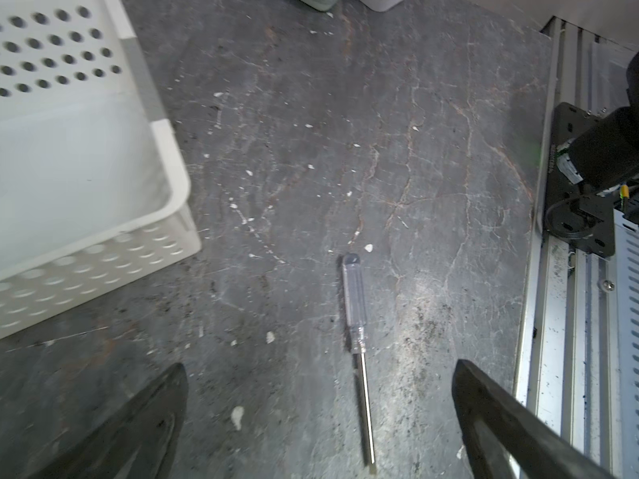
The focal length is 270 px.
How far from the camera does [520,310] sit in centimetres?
24.7

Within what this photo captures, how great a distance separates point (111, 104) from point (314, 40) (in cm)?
24.5

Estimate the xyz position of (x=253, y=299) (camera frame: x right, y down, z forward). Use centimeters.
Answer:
(-5.4, 4.6, 22.0)

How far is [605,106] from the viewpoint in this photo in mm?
365

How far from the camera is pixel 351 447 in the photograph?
0.194 meters

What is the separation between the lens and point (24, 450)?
0.559 feet

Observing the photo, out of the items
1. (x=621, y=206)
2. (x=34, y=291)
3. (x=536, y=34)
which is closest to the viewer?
(x=34, y=291)

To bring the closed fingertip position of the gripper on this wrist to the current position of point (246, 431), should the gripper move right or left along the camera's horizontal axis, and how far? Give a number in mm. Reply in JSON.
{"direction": "left", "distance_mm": 51}

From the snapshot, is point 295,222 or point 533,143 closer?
point 295,222

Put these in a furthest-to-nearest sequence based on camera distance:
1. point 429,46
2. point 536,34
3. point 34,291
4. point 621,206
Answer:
point 536,34 → point 429,46 → point 621,206 → point 34,291

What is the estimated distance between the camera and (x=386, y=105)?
318mm

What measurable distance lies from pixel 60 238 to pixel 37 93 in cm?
13.1

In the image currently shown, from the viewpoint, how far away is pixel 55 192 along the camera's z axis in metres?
0.226

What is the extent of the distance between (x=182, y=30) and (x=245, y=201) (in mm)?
238

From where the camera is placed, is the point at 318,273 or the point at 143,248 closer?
the point at 143,248

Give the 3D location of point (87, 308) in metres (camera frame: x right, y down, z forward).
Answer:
(-0.173, 0.048, 0.201)

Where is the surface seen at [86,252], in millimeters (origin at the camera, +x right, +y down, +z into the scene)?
(-124, 6, 143)

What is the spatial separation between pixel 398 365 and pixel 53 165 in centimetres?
33.6

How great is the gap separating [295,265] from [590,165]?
0.309 meters

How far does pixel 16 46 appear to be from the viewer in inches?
8.28

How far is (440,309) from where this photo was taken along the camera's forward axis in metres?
0.238

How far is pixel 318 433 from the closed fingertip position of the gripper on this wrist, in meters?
0.127

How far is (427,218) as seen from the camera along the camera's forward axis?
0.269 metres

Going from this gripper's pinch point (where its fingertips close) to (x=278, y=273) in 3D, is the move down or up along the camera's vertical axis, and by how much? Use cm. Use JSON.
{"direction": "up", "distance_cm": 2.1}

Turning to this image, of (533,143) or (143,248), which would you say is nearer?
(143,248)

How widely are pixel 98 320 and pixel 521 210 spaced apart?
401 millimetres

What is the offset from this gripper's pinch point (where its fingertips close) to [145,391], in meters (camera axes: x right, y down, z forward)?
(-0.051, -0.007, -0.017)
